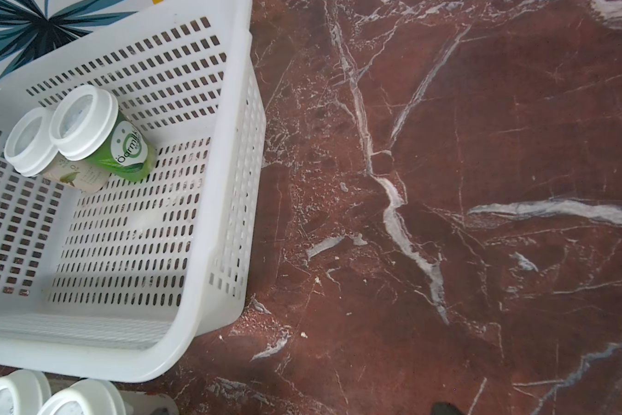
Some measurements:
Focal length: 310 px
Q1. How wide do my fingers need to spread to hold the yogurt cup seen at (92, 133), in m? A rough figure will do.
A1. roughly 0.06 m

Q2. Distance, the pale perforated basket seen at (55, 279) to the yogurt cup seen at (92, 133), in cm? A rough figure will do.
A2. roughly 18 cm

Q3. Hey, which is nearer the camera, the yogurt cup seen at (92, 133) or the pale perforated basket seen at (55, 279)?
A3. the yogurt cup

